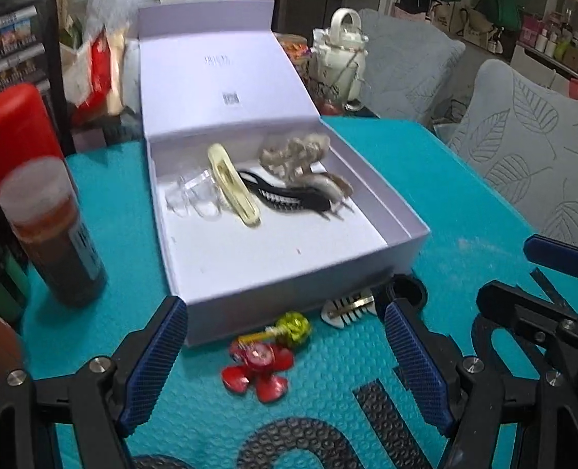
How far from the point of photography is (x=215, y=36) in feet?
1.35

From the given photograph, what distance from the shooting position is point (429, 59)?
0.67 m

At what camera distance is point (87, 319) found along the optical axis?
22.0 cm

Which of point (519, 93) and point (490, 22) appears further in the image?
point (490, 22)

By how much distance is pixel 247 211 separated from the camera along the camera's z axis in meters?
0.32

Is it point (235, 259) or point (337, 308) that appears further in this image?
point (235, 259)

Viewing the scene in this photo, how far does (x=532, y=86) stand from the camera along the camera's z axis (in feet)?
1.45

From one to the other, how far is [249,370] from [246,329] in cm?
3.7

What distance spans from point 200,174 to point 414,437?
350mm

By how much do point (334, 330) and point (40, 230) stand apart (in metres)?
0.23

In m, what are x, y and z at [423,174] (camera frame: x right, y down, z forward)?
(0.198, -0.086, 0.428)

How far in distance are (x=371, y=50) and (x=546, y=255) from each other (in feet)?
2.98

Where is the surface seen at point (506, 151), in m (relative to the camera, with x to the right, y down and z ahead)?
(0.422, -0.153, 0.489)

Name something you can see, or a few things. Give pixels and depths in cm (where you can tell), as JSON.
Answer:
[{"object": "yellow-green ball clip", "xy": [293, 324], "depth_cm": 22.3}, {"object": "white fishbone clip", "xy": [349, 305], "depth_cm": 26.3}, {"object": "bench", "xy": [120, 197], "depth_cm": 32.2}, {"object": "black ring", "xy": [406, 288]}]

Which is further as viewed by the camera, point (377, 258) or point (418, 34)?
point (418, 34)

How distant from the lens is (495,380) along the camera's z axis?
66mm

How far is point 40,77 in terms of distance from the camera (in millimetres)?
254

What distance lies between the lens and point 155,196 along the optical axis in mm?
260
